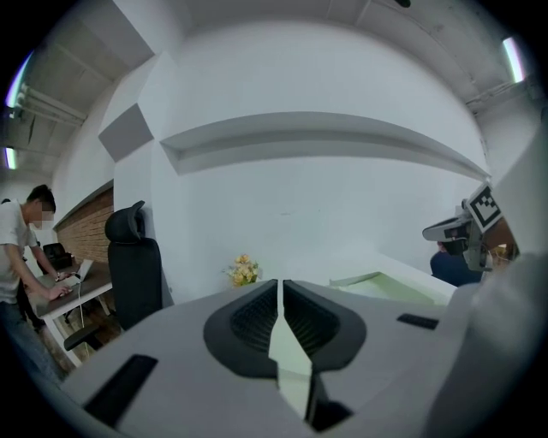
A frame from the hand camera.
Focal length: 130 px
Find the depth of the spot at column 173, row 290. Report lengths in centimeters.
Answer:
48.2
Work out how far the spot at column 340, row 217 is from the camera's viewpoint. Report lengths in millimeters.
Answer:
640
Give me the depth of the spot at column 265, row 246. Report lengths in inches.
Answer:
25.5
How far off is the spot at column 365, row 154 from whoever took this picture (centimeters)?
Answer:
61.6
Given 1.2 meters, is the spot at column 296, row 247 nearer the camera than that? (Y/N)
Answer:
Y
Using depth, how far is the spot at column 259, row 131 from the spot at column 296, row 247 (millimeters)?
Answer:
628
